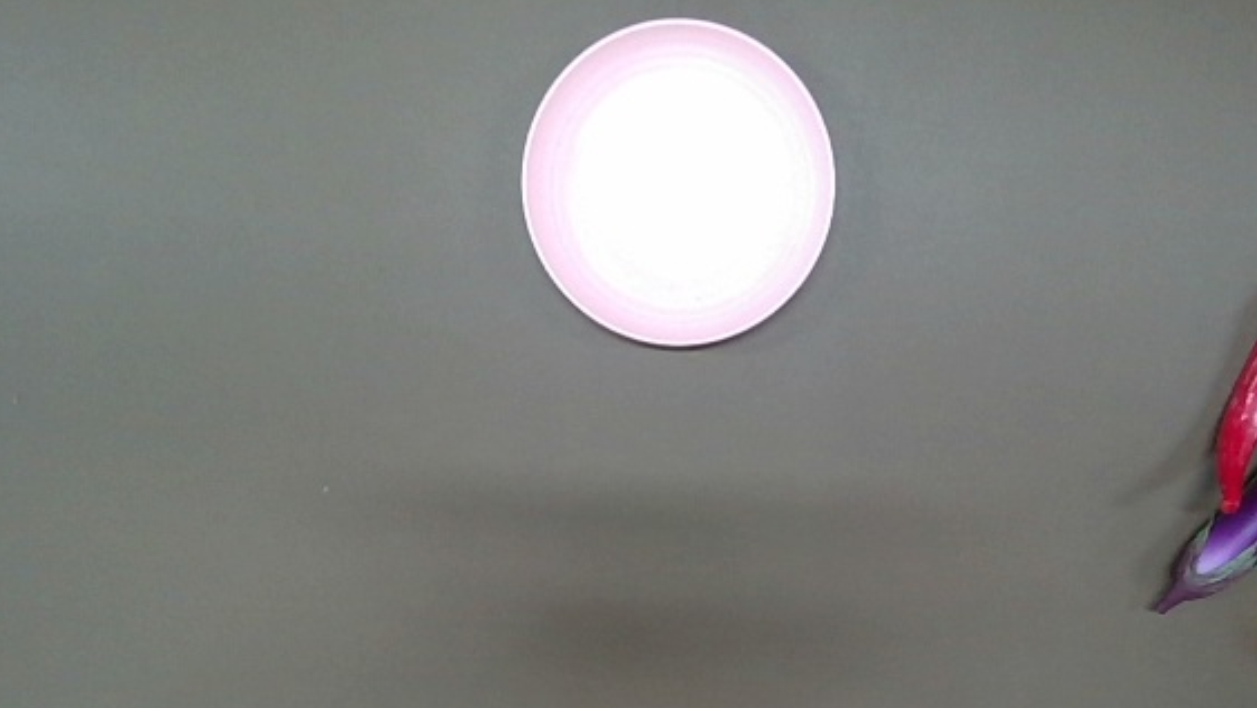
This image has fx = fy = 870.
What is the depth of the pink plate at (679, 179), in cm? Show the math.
Actual span ≈ 19.7 cm
Opposite edges: (678, 21), (678, 345)
Span in the image = 345 − 21 = 324 px
Depth = focal length × actual span ÷ span in the image = 870 × 19.7 ÷ 324 = 52.9 cm
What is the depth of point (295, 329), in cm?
58.7
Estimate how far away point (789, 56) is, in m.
0.55
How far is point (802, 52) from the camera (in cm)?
54.7
